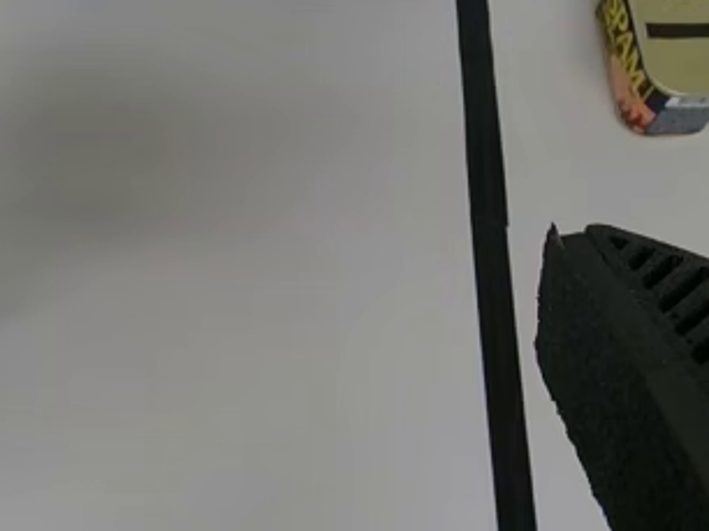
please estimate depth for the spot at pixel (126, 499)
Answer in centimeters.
41.0 centimeters
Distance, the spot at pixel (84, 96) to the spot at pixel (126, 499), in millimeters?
212 millimeters
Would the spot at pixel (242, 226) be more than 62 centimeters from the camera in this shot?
nope
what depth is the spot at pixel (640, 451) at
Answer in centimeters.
8.9 centimeters
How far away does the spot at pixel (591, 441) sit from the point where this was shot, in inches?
4.0 inches
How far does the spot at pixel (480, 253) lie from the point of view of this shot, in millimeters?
467 millimeters
